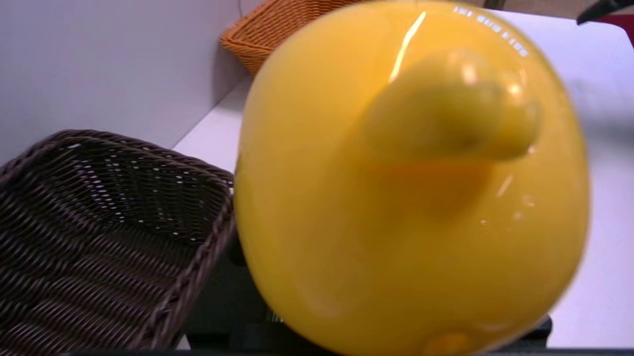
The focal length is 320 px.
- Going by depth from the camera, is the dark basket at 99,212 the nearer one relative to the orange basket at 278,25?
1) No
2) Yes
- 2
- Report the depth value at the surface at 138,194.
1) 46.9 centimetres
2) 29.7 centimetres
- 2
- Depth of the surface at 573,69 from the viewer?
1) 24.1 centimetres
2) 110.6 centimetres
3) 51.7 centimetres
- 3
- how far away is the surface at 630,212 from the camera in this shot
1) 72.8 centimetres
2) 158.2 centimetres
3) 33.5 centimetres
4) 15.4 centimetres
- 3
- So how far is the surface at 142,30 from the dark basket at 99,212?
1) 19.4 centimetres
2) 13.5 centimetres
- 1
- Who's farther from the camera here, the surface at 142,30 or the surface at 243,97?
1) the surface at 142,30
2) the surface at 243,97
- 2
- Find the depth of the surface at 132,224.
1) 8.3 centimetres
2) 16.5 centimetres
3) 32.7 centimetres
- 3
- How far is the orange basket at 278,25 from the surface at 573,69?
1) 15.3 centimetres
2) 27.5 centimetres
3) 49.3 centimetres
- 3
